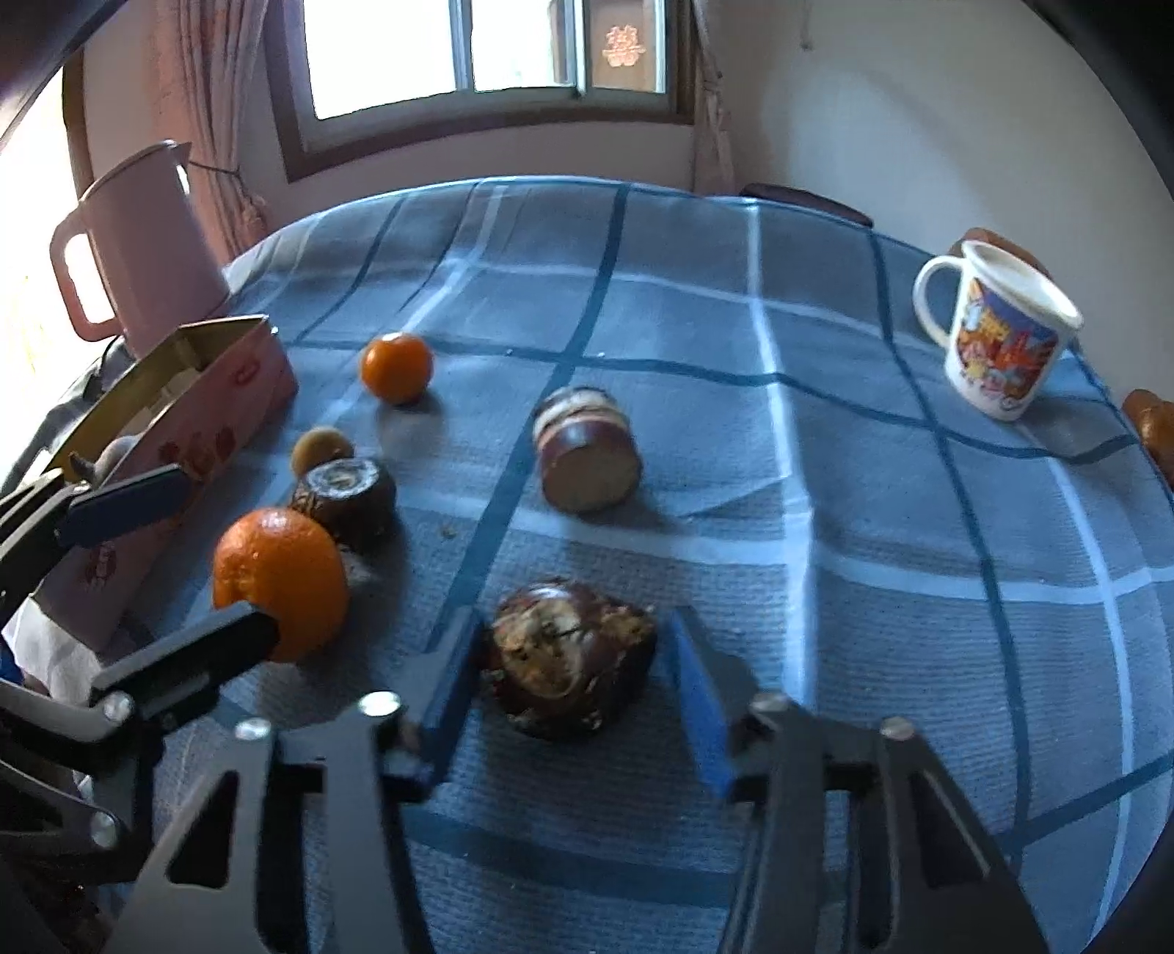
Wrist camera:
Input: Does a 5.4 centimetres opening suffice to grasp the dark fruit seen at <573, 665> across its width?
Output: yes
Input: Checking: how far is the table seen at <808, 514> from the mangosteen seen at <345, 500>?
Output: 15.6 centimetres
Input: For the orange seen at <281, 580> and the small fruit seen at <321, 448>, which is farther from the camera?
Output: the small fruit
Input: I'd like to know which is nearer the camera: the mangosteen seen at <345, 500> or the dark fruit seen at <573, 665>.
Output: the dark fruit
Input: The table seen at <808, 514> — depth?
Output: 14.1 centimetres
